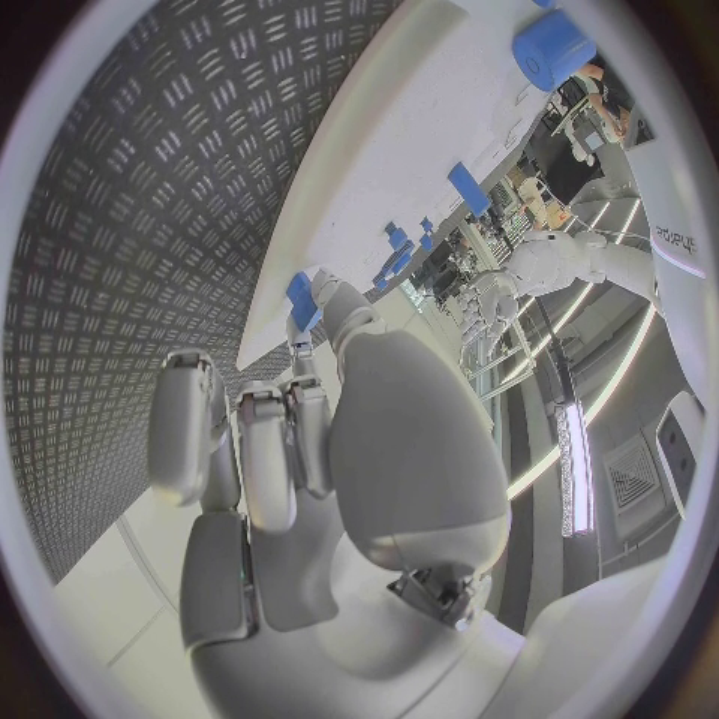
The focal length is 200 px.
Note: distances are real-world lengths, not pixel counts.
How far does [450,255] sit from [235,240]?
2.225m

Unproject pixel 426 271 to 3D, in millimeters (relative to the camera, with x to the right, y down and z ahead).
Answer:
(826, -800, 2132)

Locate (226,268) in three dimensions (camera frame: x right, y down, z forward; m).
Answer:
(-0.059, -0.034, 0.080)

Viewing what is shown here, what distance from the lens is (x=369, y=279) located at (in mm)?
292

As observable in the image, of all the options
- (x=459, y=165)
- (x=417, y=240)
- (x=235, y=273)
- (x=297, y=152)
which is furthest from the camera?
(x=417, y=240)

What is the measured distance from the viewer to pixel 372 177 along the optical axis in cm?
7.4

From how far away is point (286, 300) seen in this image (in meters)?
0.141

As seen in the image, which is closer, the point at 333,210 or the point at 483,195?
the point at 333,210

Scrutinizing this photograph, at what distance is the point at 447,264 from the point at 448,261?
35 millimetres

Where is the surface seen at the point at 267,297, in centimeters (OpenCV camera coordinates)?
(-5.3, -3.1, 11.6)

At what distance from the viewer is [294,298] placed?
0.121 meters

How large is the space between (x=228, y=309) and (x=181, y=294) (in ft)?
0.117

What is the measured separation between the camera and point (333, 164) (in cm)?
6.1

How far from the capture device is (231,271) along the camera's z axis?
0.084 meters

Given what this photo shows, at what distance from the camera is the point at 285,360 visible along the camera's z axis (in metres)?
0.307

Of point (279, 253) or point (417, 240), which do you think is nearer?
point (279, 253)

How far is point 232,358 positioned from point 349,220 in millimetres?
127

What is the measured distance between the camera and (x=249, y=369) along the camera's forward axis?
0.668 ft

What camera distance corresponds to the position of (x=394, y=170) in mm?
79

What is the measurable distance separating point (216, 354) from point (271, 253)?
0.251 ft

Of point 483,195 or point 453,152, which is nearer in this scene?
point 453,152

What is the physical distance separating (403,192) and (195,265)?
0.378ft

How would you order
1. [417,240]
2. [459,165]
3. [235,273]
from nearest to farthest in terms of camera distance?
[235,273], [459,165], [417,240]
